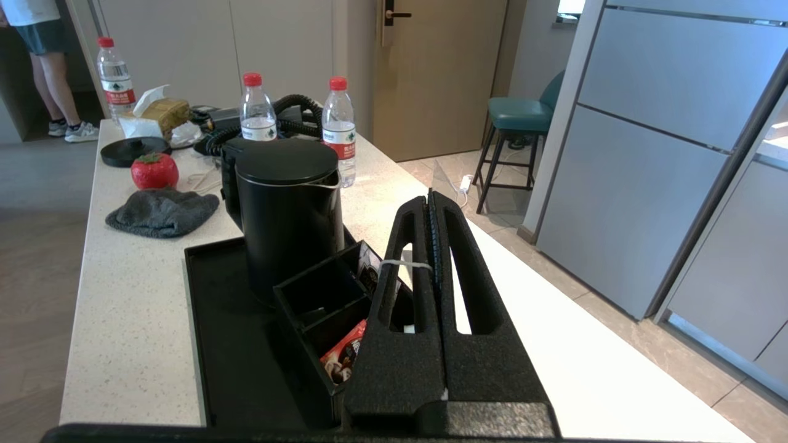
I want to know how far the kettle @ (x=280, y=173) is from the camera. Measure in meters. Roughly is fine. 0.43
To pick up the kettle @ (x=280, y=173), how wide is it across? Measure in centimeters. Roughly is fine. 14
